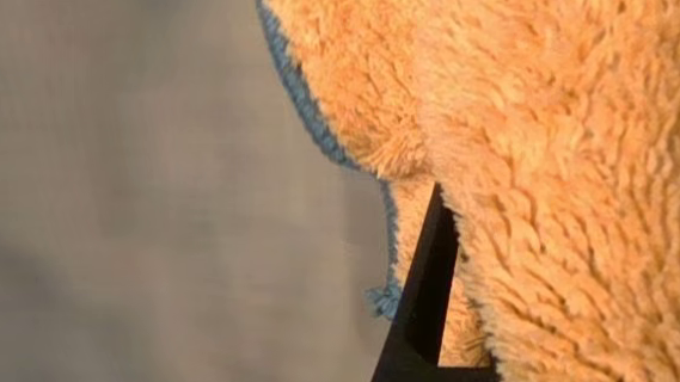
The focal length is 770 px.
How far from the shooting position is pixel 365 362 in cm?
17.3

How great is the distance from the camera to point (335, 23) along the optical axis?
11.4cm

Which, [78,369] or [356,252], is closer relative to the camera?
[356,252]

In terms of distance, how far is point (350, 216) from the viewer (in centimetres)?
15.2

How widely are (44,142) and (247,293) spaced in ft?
0.20

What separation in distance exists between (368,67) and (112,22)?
0.223ft

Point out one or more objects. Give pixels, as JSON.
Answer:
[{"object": "cloth", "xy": [613, 116]}]

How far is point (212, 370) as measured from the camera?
0.21 meters

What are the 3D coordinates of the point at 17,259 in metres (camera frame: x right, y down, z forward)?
(-0.087, 0.019, 0.237)

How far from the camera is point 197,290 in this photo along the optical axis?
195mm

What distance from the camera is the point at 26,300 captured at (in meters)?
0.25

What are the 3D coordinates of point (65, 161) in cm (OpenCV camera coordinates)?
(-6.2, -0.7, 19.6)

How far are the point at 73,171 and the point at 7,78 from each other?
25 mm

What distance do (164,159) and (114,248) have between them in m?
0.04

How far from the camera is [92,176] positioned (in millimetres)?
194

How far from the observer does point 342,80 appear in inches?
4.52
